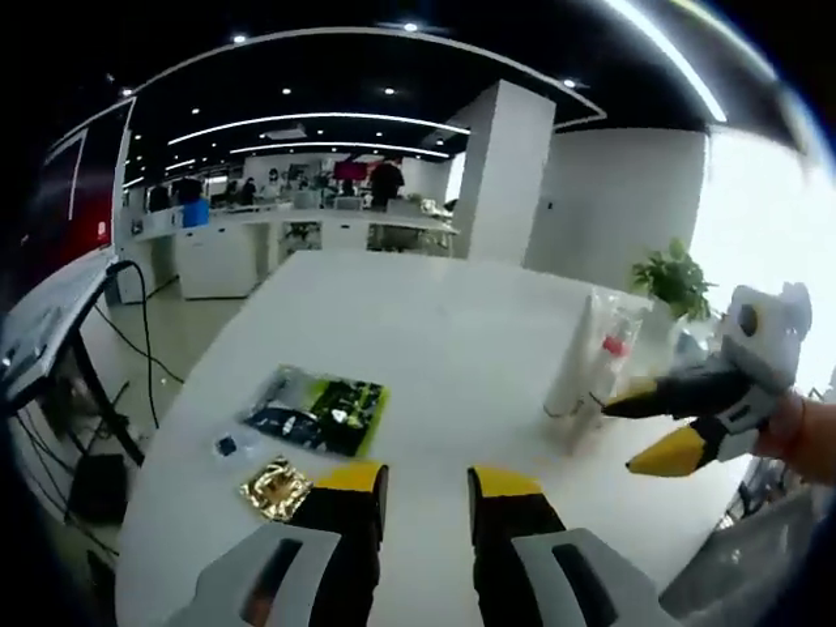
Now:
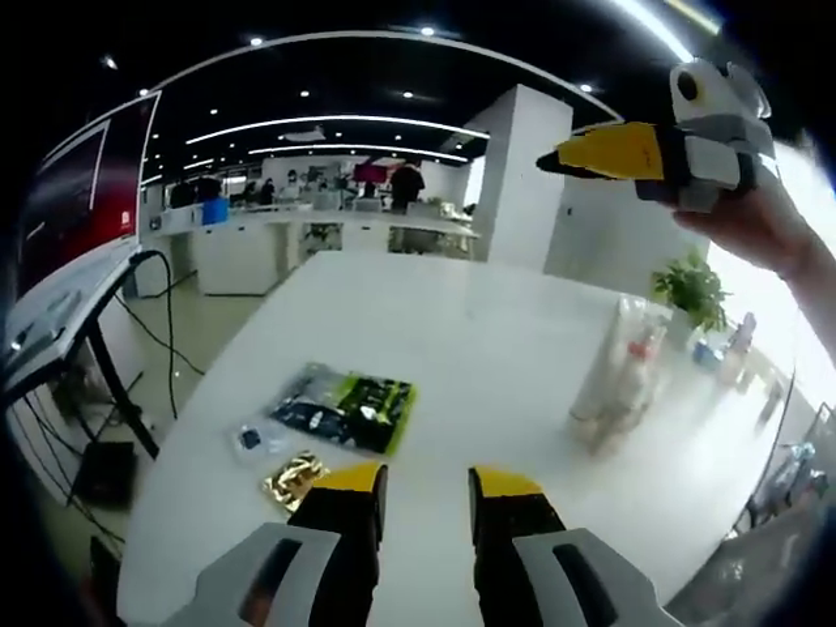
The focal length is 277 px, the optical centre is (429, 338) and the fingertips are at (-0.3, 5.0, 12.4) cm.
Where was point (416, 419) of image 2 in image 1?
[386, 421]
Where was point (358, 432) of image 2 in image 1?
[330, 435]
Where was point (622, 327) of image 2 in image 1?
[594, 322]
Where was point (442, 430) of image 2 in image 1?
[414, 431]
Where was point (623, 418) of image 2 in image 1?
[600, 414]
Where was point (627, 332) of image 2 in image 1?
[599, 327]
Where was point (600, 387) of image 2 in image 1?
[574, 383]
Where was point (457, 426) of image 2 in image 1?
[429, 426]
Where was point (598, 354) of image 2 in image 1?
[570, 351]
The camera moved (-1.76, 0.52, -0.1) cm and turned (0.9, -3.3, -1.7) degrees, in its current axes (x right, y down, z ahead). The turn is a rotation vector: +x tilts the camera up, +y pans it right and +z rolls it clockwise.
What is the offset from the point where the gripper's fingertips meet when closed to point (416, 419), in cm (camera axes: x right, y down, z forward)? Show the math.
Match in image 1: (386, 421)
Lens distortion: small
With the camera's turn undone = (386, 421) rotated by (-0.9, 3.3, 1.7) degrees = (400, 424)
Shift in x = 400 − 416 = -16 px
Pixels from centre = 400 − 429 = -29 px
Depth = (focal length × move right − pixels from centre × move ahead) ÷ shift = (277 × (-1.76) − (-29) × (-0.1)) ÷ (-16) = (-487.52 − 2.9) ÷ (-16) = -490.42 ÷ (-16) = 30.7 cm
Right of the camera ≈ -1.6 cm
Down from the camera ≈ 9.3 cm
Offset = (right, down, depth) − fingertips = (-1.6, 9.3, 30.7) − (-0.3, 5.0, 12.4) = (-1.3, 4.3, 18.3) cm
Between the fingers? no
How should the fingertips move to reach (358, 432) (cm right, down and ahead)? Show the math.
Match in image 1: (330, 435)
Lens distortion: too large to triangulate
Estimated depth ≈ 27.2 cm
Right of the camera ≈ -7.4 cm
Down from the camera ≈ 9.8 cm
Offset = (right, down, depth) − fingertips = (-7.4, 9.8, 27.2) − (-0.3, 5.0, 12.4) = (-7.1, 4.8, 14.8) cm
Between the fingers? no
